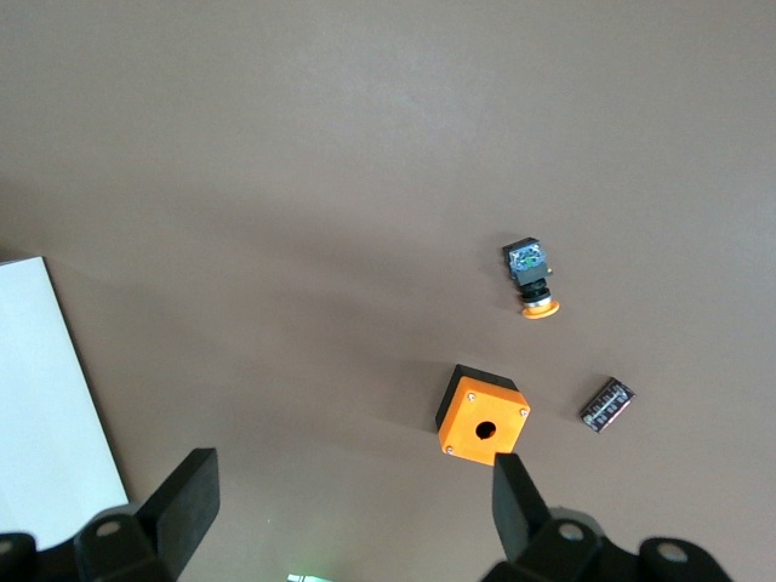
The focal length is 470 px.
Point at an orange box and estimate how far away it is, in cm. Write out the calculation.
Position in the image: (483, 411)
Edges: (469, 460), (494, 375)
Span in pixels = sqrt((494 - 469)**2 + (460 - 375)**2) = 89 px
Physical span ~ 9.6 cm
Depth = focal length * physical span / span in pixels = 470 * 9.6 / 89 = 50.7 cm
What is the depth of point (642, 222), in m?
0.497
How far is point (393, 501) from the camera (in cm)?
58.9
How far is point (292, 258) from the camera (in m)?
0.496
